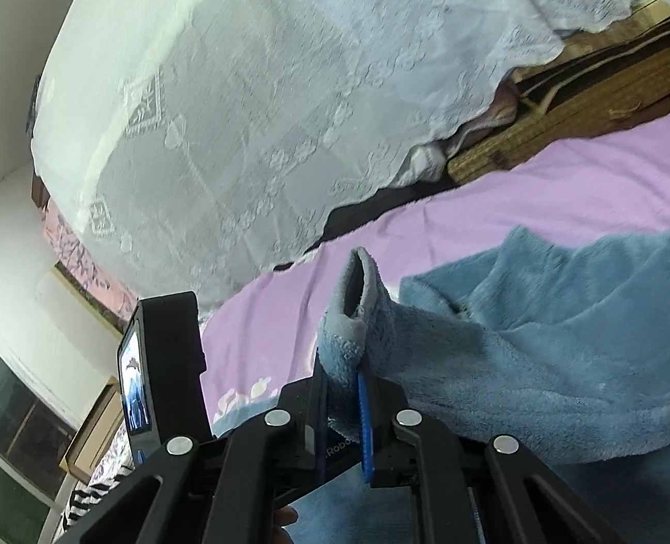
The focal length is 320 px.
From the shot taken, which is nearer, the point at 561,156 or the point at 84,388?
the point at 561,156

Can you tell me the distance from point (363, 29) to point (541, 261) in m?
0.431

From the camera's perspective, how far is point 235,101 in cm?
55.0

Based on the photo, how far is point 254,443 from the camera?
0.065 metres

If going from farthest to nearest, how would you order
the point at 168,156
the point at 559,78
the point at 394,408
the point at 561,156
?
the point at 168,156
the point at 559,78
the point at 561,156
the point at 394,408

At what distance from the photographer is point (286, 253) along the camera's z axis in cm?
76.8

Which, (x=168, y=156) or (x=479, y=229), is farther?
(x=168, y=156)

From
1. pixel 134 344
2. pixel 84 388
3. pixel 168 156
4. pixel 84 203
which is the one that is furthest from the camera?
pixel 84 388

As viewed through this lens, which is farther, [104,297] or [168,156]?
[104,297]

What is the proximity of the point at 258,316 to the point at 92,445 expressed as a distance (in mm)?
1557

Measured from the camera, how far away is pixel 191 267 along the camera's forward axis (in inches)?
34.16

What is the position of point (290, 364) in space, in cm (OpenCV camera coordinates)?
(-6.3, 13.0, 43.3)

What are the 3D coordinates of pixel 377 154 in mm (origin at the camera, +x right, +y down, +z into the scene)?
(77, -214, 548)

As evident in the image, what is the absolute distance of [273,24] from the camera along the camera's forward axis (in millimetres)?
432

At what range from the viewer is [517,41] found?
1.013 ft

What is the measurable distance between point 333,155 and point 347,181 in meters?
0.061

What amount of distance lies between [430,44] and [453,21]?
2.19 inches

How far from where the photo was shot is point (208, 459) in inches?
2.61

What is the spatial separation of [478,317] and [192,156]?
67.8 centimetres

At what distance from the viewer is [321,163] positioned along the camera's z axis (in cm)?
59.9

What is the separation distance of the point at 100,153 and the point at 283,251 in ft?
2.059

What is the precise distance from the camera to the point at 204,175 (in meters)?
0.673

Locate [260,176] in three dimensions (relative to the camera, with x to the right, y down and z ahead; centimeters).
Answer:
(-15.9, -20.6, 64.9)
